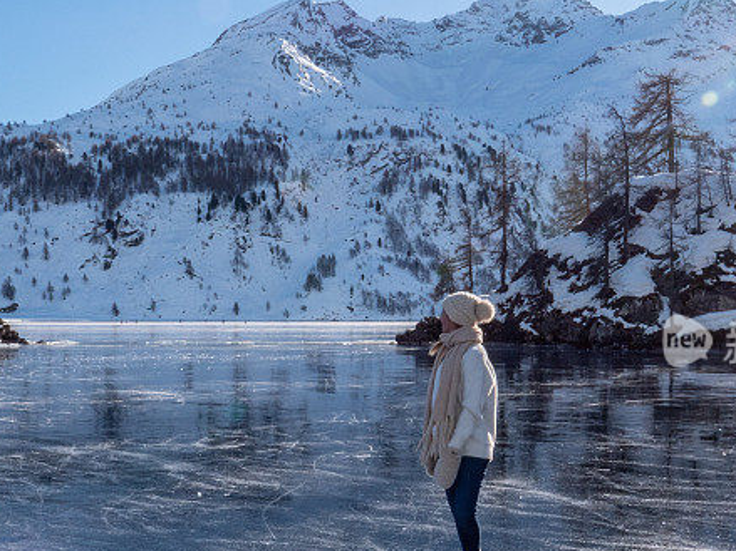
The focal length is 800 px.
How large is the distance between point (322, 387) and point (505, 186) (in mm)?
35378

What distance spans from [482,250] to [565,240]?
909 cm

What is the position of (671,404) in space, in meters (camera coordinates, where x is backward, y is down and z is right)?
(-17.07, 2.79, 6.52)

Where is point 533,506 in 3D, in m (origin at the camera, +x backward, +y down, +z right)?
(-8.06, 2.38, 1.70)

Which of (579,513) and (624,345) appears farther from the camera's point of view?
(624,345)

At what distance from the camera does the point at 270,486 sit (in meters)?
8.99

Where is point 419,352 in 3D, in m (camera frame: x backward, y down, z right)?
(-41.51, 4.06, 2.71)

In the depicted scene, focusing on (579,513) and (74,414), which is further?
(74,414)

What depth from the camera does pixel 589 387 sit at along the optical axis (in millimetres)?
21168

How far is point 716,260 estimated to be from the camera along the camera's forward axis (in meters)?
40.0

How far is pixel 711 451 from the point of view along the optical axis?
11.2 meters

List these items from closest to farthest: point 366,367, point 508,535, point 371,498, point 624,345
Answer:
point 508,535, point 371,498, point 366,367, point 624,345

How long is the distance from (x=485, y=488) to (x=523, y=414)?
6.85m

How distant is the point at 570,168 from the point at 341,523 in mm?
57885

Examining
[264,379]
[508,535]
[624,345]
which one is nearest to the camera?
[508,535]

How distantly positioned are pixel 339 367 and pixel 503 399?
12.8 meters

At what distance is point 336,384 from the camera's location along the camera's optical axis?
74.8 feet

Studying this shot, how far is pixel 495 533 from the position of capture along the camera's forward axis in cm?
708

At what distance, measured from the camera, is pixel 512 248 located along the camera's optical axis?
5950 centimetres

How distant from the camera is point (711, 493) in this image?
856cm

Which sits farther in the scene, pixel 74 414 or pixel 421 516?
pixel 74 414

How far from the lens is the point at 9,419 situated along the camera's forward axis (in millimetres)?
14817

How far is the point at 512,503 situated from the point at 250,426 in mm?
6921
